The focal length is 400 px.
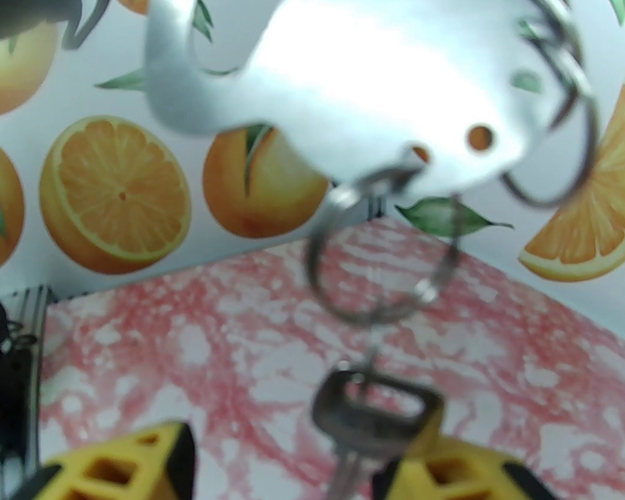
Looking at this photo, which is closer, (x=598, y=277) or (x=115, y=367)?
(x=115, y=367)

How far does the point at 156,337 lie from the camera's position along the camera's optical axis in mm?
482

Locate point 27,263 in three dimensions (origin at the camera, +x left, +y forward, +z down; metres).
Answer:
(0.517, 0.581, 0.024)

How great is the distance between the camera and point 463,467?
0.070 metres

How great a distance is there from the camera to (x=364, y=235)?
2.499ft

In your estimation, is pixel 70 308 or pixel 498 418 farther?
pixel 70 308

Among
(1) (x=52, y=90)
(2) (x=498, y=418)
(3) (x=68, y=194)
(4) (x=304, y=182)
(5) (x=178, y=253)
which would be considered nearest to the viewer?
(2) (x=498, y=418)

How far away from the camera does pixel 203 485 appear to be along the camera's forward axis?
0.942 feet

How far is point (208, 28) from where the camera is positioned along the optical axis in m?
0.605

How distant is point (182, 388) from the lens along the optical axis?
399 mm

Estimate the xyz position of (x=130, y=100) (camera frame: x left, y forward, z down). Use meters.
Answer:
(0.305, 0.588, -0.257)

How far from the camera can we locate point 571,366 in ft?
1.269

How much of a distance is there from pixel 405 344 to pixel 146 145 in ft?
1.726

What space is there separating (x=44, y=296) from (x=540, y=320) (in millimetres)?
796

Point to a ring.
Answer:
(369,319)

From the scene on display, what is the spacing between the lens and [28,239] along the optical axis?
570 millimetres

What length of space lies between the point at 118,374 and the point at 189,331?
0.115m

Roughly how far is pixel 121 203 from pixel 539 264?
0.725 m
